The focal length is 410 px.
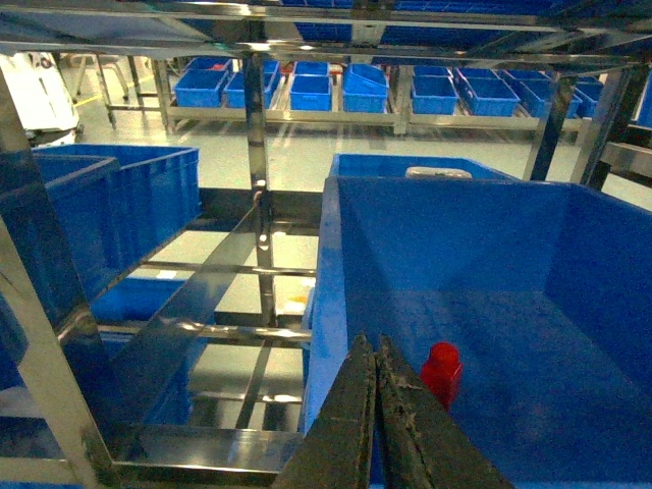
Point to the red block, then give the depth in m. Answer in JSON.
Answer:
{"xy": [441, 372], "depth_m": 0.370}

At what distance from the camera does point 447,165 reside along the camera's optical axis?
0.95m

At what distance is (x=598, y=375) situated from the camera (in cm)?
44.2

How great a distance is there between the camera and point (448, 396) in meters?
0.38

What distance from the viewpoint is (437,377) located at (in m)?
0.37

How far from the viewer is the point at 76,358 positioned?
0.933ft

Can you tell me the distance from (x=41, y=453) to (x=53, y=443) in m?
0.01

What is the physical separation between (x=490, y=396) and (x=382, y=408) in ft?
1.22

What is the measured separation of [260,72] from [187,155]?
242 millimetres

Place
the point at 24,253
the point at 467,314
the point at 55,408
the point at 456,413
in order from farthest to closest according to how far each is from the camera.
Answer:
the point at 467,314 → the point at 456,413 → the point at 55,408 → the point at 24,253

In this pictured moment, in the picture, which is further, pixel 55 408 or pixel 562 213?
pixel 562 213

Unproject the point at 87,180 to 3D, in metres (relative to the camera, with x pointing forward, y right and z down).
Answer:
(0.507, -0.308, -0.092)

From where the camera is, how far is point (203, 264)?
596 millimetres

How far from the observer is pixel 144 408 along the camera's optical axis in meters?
0.41

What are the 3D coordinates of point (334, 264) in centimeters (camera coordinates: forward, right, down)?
(29.1, 0.1, 0.7)

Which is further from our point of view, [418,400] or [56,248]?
[56,248]

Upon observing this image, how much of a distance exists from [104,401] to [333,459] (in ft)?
1.07

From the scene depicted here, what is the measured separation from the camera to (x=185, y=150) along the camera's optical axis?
965mm
